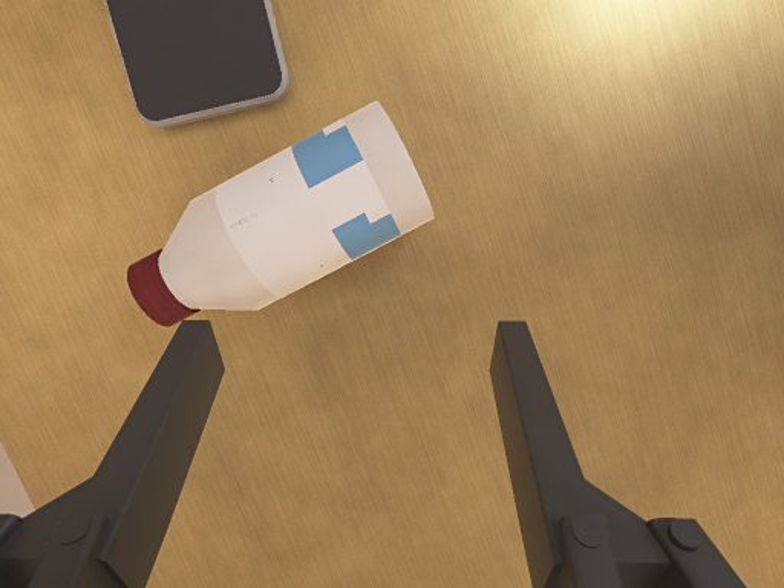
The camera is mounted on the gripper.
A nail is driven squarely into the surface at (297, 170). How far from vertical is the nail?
31°.
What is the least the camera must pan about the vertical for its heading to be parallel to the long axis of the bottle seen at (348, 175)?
68°.
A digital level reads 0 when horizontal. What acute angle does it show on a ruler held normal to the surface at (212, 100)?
89°.
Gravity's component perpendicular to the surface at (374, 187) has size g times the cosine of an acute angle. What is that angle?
12°.
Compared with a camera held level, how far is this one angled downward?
81°.
